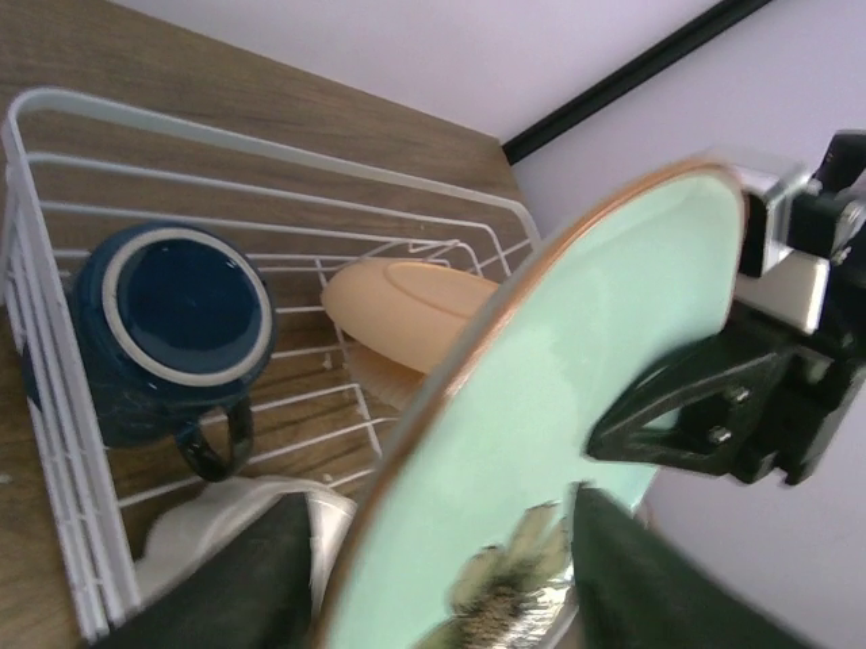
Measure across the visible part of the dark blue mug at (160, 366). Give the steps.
Physical size: about 10.5 cm
Endpoints: (144, 444), (190, 227)
Apparent size = sqrt((190 - 144)^2 + (444 - 227)^2) = 222 px
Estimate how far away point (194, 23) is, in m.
0.415
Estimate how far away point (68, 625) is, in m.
0.231
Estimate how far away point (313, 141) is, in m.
0.485
